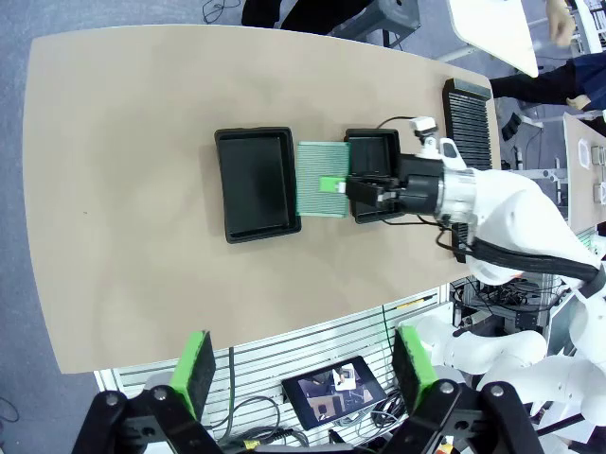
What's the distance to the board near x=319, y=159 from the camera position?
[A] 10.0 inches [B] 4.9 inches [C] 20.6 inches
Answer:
C
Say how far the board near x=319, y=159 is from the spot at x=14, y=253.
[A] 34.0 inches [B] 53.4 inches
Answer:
B
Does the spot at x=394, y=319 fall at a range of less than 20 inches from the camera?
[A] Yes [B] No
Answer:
B
